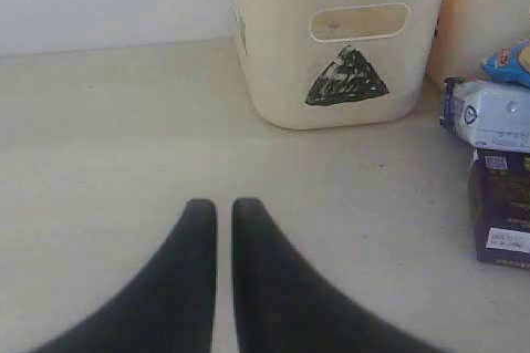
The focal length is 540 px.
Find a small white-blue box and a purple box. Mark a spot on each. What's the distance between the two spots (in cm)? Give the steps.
Small white-blue box: pixel (494, 114), depth ≈ 38.0 cm
Purple box: pixel (519, 208), depth ≈ 34.4 cm
Difference in the image plane ≈ 5.9 cm
Depth difference = 38.0 - 34.4 = 3.6 cm
Straight-line distance = sqrt(difference in the image plane^2 + depth difference^2) = sqrt(5.9^2 + 3.6^2) = 6.9 cm
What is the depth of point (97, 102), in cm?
55.8
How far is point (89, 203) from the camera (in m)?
0.42
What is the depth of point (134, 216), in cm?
40.6
